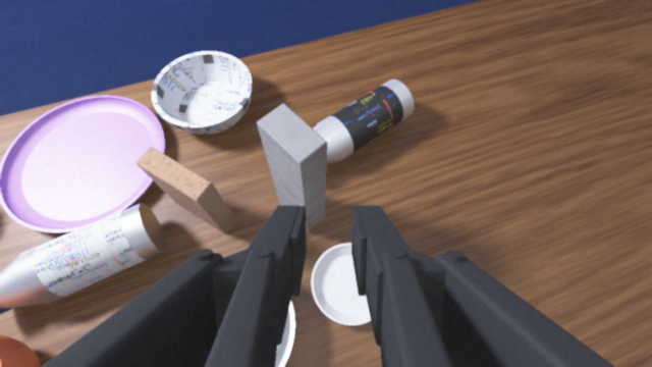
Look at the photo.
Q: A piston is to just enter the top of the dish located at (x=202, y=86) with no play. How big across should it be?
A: 9.4 centimetres
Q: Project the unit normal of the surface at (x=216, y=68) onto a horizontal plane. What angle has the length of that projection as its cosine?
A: 25 deg
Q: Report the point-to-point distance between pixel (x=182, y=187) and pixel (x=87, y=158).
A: 17.7 centimetres
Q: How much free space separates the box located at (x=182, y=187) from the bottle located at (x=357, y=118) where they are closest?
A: 7.5 centimetres
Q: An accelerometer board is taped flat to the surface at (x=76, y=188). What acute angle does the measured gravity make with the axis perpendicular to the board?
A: 0 deg
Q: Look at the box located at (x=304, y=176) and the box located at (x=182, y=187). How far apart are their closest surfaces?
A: 4.4 centimetres
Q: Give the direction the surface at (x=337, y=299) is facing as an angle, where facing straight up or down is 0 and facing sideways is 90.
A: 0 deg
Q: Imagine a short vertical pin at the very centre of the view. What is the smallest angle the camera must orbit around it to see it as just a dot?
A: 26 deg
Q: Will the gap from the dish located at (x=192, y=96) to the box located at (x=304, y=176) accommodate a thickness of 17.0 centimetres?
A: no
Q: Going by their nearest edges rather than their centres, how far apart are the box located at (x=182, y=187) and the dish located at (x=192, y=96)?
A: 5.2 centimetres
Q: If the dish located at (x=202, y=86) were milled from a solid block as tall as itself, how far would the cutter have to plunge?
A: 3.0 centimetres
